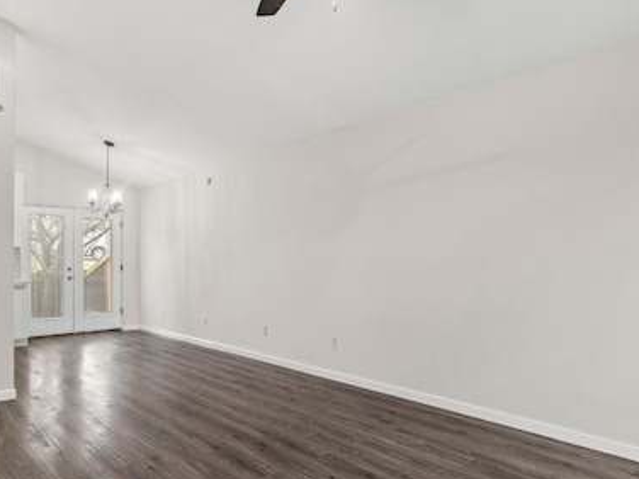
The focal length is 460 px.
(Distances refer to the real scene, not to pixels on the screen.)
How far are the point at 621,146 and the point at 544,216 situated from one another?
60cm

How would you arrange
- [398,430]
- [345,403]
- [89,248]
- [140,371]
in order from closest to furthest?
1. [398,430]
2. [345,403]
3. [140,371]
4. [89,248]

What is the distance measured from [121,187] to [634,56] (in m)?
7.55

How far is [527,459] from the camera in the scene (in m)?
2.92

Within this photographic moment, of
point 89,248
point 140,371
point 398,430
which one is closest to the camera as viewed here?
point 398,430

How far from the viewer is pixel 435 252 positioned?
158 inches

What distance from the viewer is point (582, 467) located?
284cm

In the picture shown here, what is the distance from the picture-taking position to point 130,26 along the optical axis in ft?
12.3

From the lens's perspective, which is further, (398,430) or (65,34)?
(65,34)

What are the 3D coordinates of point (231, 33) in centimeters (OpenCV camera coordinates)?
(-70, -159, 365)

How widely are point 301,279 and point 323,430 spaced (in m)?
2.13

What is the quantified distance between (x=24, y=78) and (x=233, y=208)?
281 cm

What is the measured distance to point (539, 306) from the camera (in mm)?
3443

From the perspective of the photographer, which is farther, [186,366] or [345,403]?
[186,366]

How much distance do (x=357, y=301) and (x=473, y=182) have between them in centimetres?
154

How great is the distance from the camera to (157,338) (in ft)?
23.5

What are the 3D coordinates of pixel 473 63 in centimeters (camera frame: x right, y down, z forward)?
(109, -126, 357)

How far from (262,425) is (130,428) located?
3.13 feet

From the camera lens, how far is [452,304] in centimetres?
388

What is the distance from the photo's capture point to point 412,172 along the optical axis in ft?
13.9

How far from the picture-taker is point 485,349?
3668 mm

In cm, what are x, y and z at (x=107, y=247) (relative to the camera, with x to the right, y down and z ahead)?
(-387, 15, 810)

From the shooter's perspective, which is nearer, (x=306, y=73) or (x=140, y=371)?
(x=306, y=73)
